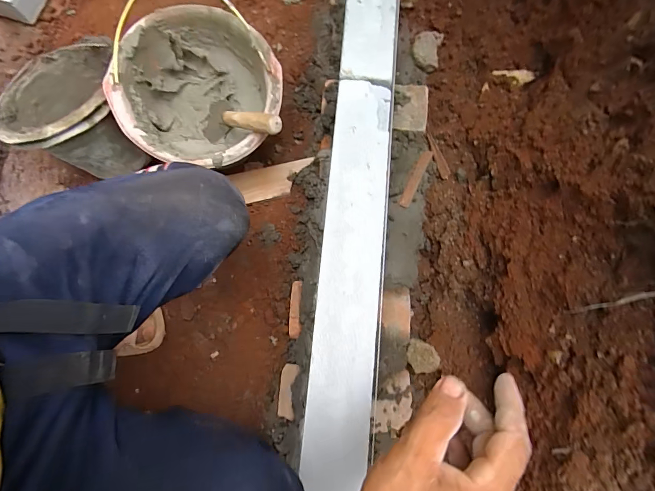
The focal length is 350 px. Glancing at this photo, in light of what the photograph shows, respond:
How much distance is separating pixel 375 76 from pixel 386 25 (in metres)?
0.086

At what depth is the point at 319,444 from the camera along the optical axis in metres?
0.390

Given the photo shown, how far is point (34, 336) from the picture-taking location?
33.3 centimetres

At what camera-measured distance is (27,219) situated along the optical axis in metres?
0.350

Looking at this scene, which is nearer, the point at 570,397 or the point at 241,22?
the point at 570,397

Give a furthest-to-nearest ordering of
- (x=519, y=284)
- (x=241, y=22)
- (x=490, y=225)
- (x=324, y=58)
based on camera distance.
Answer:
(x=324, y=58), (x=241, y=22), (x=490, y=225), (x=519, y=284)

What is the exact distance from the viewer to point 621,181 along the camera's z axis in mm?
367

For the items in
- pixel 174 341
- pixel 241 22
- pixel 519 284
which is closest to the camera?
pixel 519 284

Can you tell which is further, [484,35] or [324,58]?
[324,58]

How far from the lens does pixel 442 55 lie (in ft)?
2.628

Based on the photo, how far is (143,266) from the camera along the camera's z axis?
1.286 feet

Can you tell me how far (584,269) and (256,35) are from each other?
0.612 meters

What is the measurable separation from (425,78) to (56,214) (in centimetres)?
75.5

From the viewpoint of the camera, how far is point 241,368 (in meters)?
0.687

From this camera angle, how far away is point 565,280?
1.326 ft

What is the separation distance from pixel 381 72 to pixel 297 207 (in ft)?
1.044

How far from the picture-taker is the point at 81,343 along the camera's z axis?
0.359m

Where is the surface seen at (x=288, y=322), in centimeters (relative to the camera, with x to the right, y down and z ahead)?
(-7.4, 14.5, 67.0)

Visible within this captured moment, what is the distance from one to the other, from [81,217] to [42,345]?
0.127 m

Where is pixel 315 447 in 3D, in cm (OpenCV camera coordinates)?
(-1.3, 22.2, 38.9)

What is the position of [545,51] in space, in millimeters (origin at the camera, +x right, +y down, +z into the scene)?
(363, -324, 588)

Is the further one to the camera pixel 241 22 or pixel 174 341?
pixel 174 341

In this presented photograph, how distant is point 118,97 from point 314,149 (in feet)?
1.235
